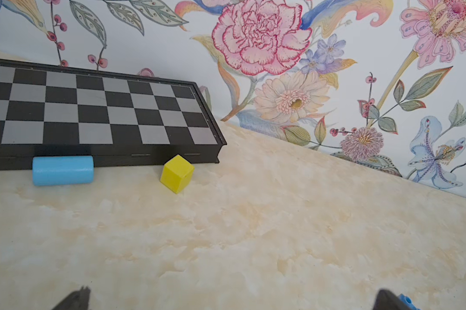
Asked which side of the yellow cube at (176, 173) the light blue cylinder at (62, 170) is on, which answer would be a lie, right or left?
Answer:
right
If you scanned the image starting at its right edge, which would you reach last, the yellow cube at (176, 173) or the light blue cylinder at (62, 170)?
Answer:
the light blue cylinder
